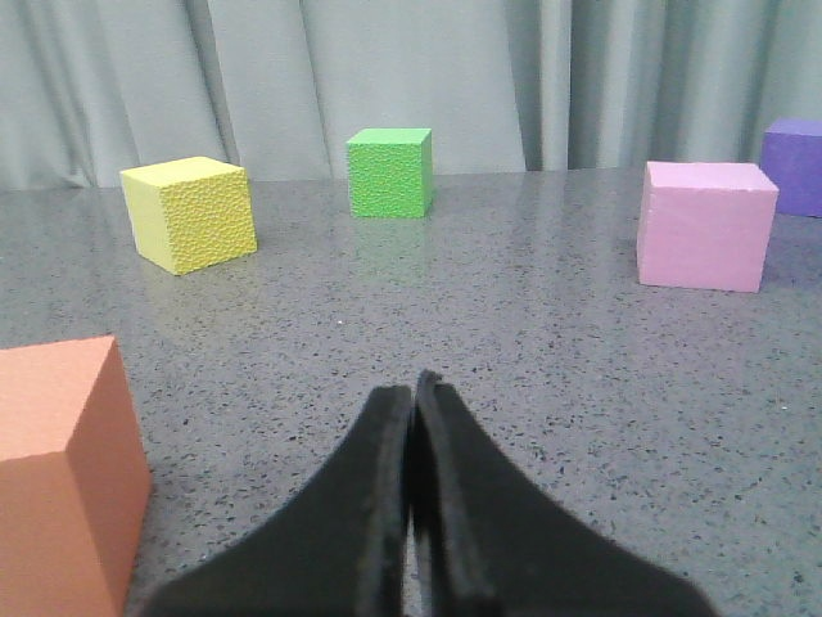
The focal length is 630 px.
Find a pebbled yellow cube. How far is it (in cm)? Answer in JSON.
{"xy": [192, 212], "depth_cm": 40.5}
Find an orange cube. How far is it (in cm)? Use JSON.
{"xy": [58, 477], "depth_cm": 15.4}
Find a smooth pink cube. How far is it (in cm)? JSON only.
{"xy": [705, 225], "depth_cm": 34.7}
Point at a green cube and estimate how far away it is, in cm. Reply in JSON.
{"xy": [389, 171], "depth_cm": 49.2}
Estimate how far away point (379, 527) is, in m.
0.071
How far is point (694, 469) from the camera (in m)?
0.225
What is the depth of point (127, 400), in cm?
21.0
